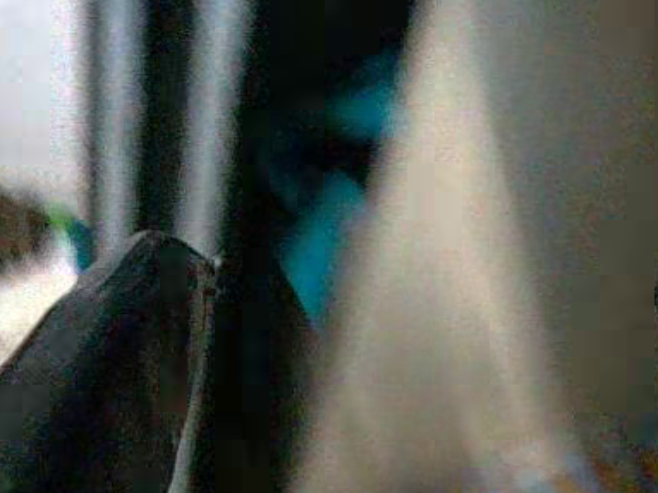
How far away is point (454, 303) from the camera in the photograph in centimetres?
48.0

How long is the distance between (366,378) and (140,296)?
0.433 meters

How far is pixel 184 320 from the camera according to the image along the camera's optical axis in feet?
0.307

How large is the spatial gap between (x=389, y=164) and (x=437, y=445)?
270mm

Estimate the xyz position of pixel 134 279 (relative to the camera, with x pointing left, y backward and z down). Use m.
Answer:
(0.022, -0.082, 0.004)

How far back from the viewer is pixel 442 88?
38.0cm

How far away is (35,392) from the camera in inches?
2.57

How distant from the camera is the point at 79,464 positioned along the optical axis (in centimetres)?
6.6

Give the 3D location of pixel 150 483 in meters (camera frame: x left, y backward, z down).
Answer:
(0.020, -0.082, 0.027)

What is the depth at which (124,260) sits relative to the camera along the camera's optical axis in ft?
0.283

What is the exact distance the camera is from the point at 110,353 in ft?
0.233

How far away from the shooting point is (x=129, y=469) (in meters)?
0.075

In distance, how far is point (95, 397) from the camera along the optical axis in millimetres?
68

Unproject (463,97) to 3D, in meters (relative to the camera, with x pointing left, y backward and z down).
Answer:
(-0.076, -0.387, -0.084)
